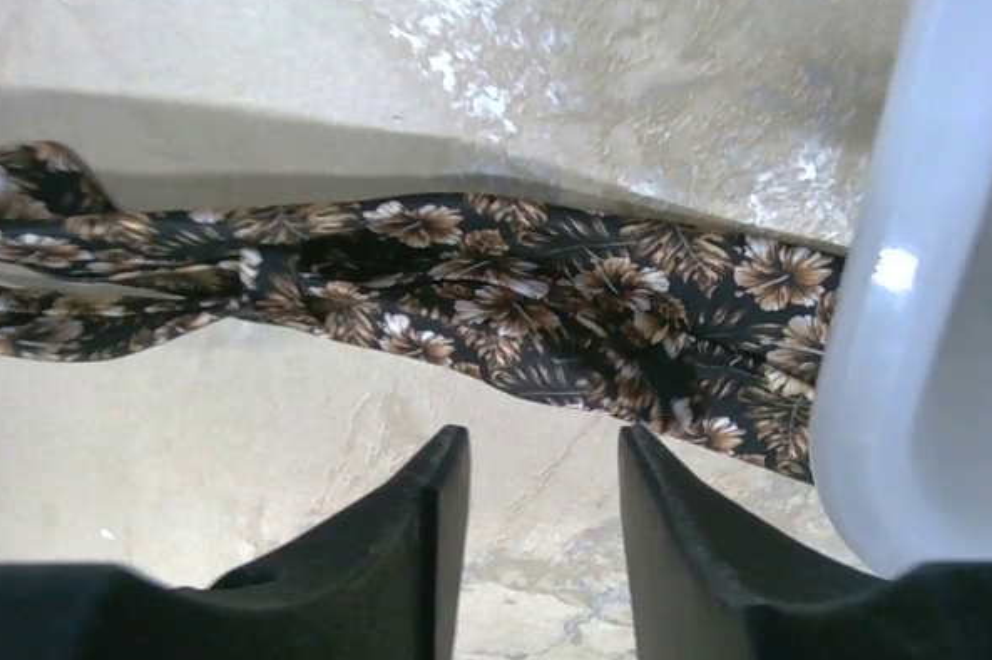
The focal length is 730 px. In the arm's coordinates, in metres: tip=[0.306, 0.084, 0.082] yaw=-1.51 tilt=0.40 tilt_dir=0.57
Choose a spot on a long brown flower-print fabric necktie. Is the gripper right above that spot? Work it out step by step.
Long brown flower-print fabric necktie: pixel (638, 319)
Spot straight below the gripper: (594, 293)
Offset right in the image ≈ 0.012 m
Offset up in the image ≈ -0.009 m
Image right, in the arm's axes = (cos(yaw), sin(yaw)) = (cos(-1.51), sin(-1.51)) = (0.061, -0.998)
Image up, in the arm's axes = (-sin(yaw), cos(yaw)) = (0.998, 0.061)
Move = offset right × image right + offset up × image up = 0.012 × (0.061, -0.998) + (-0.009) × (0.998, 0.061) = (-0.008, -0.013) m
New position = tip + move = (0.306, 0.084) + (-0.008, -0.013) = (0.298, 0.071) m
Distance to move = √((-0.008)² + (-0.013)²) = 0.015 m
Lined up (within 0.02 m)? 0.015 < 0.02, so yes
